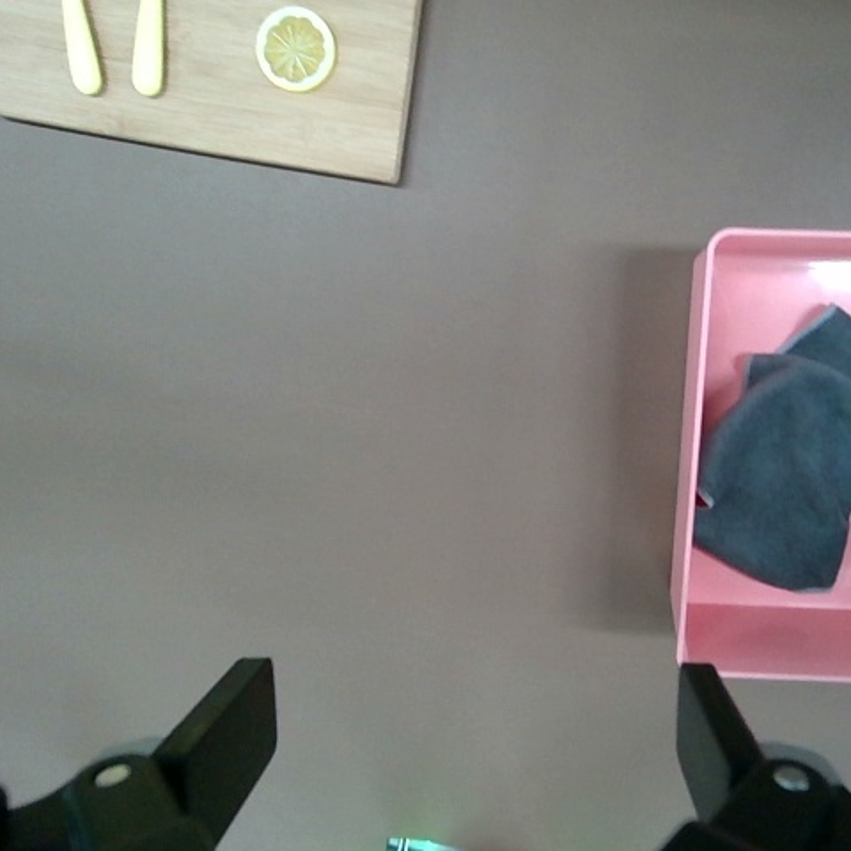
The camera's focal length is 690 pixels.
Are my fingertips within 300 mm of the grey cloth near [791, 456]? No.
